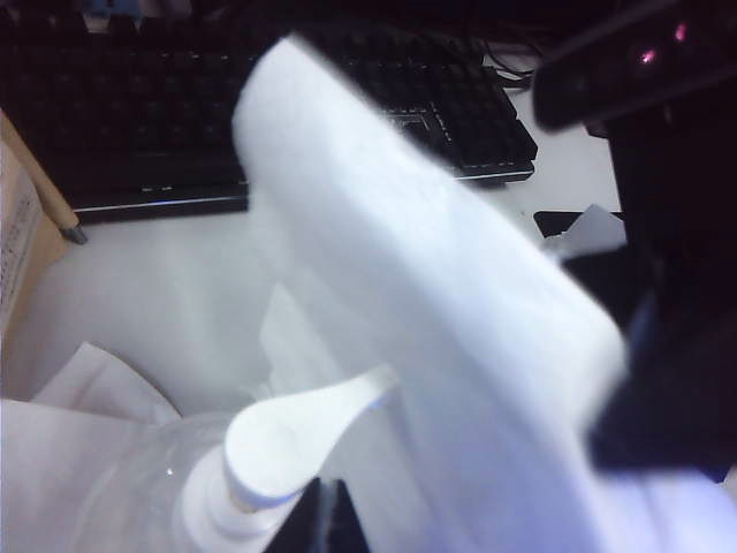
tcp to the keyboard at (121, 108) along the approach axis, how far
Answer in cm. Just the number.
24.5
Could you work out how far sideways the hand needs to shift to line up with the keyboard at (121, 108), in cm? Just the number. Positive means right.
-14.0
